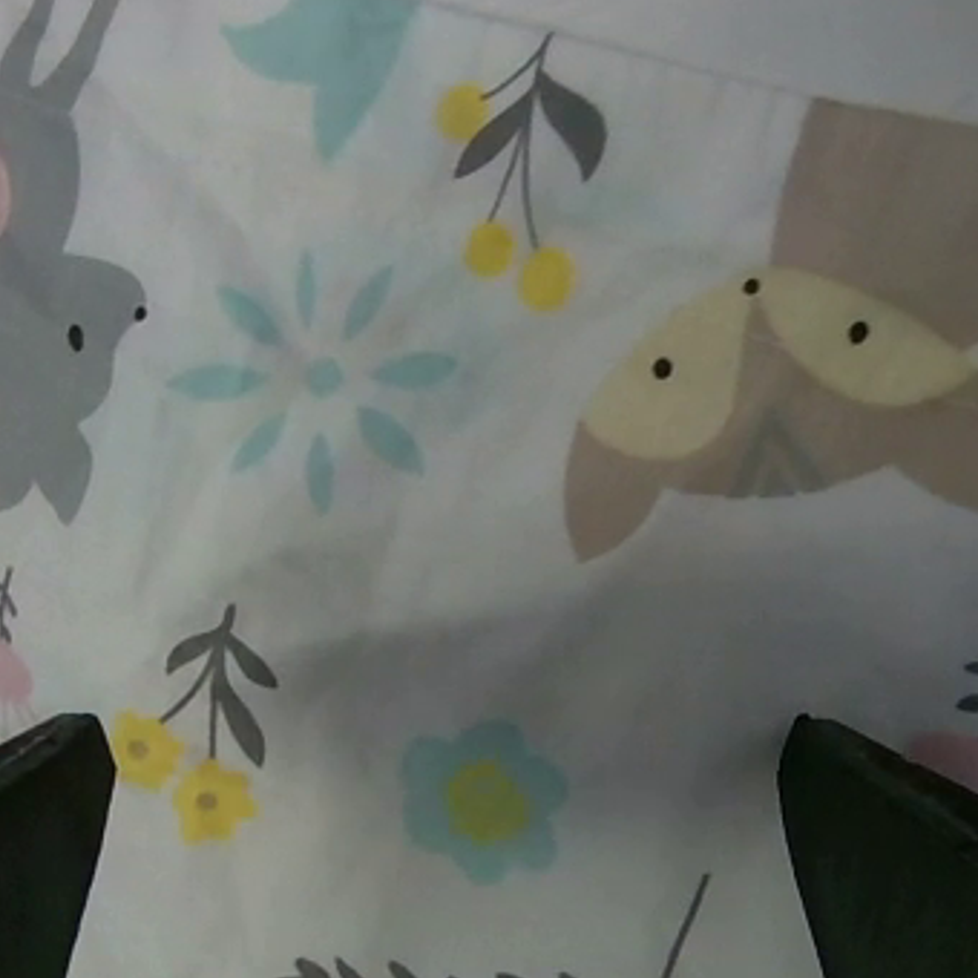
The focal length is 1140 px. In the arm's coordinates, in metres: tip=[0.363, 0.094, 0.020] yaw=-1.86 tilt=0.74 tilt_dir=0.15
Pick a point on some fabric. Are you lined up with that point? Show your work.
Fabric: at (421, 412)
Where the gripper would land, going straight down: (478, 709)
Gap right in the image ≈ -0.008 m
Gap up in the image ≈ 0.042 m
Image right, in the arm's axes = (cos(yaw), sin(yaw)) = (cos(-1.86), sin(-1.86)) = (-0.285, -0.958)
Image up, in the arm's axes = (-sin(yaw), cos(yaw)) = (0.958, -0.285)
Move = gap right * image right + gap up * image up = -0.008 * (-0.285, -0.958) + 0.042 * (0.958, -0.285) = (0.043, -0.004) m
Goal = tip + move = (0.363, 0.094) + (0.043, -0.004) = (0.406, 0.090) m
Length of the move = sqrt(0.043^2 + (-0.004)^2) = 0.043 m
Lined up (within 0.02 m)? 0.043 >= 0.02, so no
